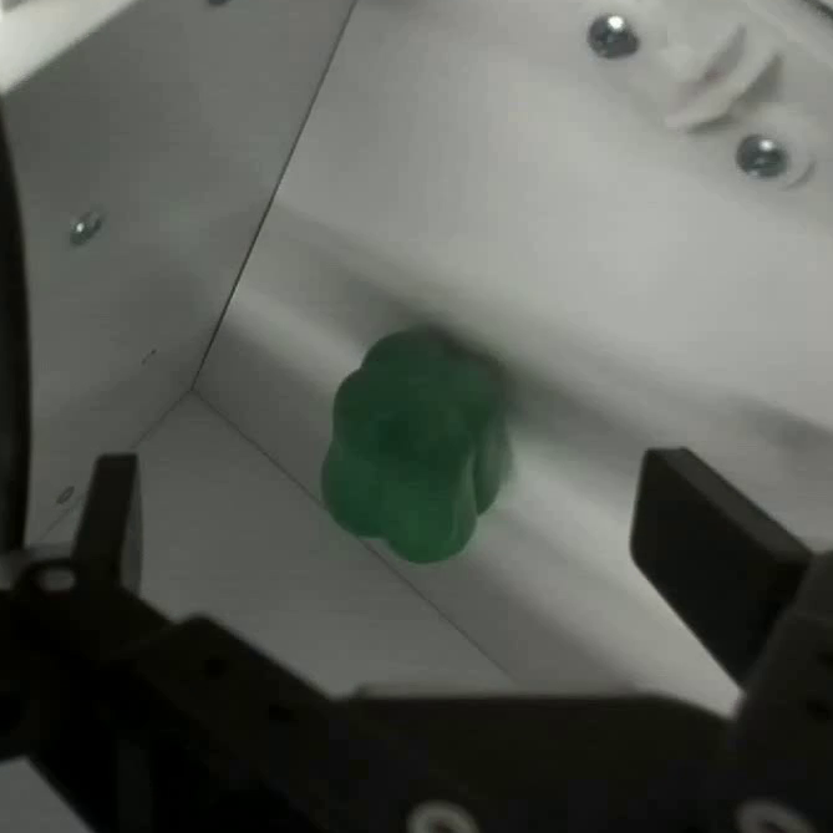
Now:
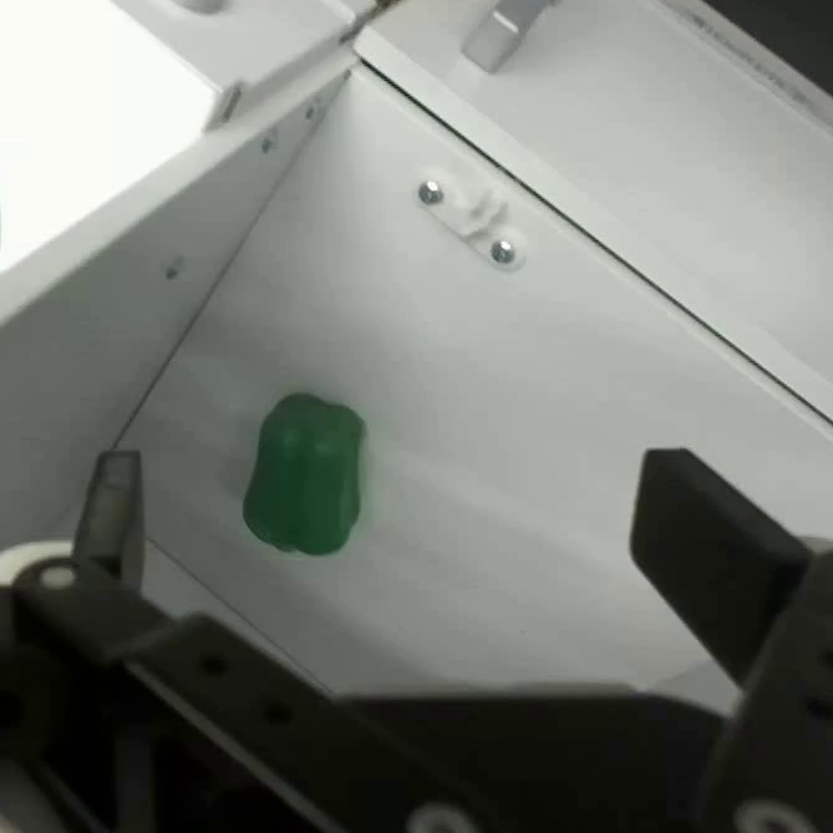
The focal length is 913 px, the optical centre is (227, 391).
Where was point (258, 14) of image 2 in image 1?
out of view
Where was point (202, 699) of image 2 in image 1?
on the gripper
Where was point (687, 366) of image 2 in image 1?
out of view
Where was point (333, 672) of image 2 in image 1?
[487, 654]
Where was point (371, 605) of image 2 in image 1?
[532, 605]
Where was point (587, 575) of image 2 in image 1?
out of view
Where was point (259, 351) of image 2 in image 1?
[357, 269]
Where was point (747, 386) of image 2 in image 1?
out of view
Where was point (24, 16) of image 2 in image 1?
out of view
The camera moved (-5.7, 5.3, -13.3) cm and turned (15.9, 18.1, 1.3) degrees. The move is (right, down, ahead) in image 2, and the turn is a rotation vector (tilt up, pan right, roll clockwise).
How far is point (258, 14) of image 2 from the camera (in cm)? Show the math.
Same point in image 1: out of view, so can't triangulate
Depth ≈ 25.8 cm
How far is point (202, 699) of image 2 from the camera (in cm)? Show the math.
Same point in image 1: it moves with the camera, so can't triangulate
Depth ≈ 8.6 cm
